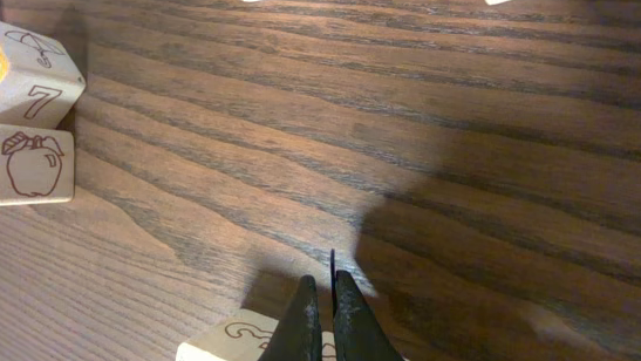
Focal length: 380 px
The camera's distance to the point at (202, 179) comes out to 14 centimeters.
Of the point at (125, 299) and the point at (472, 14), the lower depth value goes to the point at (472, 14).
The z-distance from the camera to the point at (278, 73) is 13 centimeters.
Measured from the camera, the point at (620, 217) is 9 centimeters away.
The distance from the camera to the point at (82, 183) is 16 centimeters.
Along the camera's viewing axis, the point at (154, 25) is 15 centimeters out.
The vector from the point at (472, 14) to the point at (278, 73) has a length of 6 centimeters.
The straight-line distance between the point at (82, 183) and the point at (202, 179) is 6 centimeters.
